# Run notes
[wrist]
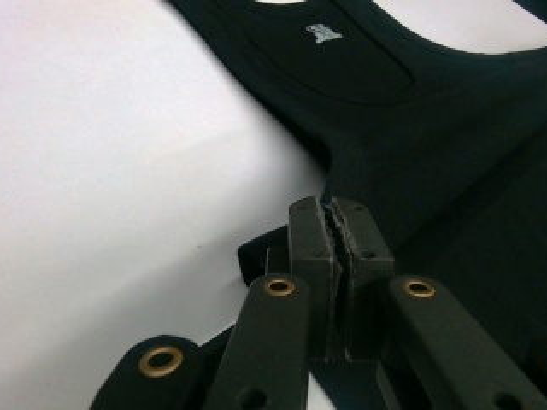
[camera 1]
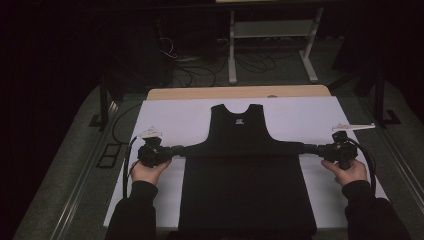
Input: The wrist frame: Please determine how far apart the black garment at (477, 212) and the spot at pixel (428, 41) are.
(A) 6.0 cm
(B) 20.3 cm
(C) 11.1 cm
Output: (B)
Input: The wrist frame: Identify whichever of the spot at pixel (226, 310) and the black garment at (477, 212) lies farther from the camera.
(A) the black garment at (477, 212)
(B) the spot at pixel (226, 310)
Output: (A)
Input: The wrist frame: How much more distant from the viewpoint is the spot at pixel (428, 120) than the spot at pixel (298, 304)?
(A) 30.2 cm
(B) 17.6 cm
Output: (B)
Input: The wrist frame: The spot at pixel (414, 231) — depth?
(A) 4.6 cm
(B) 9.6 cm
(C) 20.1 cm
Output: (C)
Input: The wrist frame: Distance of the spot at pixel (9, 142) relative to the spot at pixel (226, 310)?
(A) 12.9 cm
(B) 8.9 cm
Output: (A)
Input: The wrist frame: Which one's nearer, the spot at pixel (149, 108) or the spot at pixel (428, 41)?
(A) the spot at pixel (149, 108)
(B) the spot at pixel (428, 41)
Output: (A)
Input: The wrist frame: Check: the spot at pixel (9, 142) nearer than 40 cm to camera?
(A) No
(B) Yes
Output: (B)
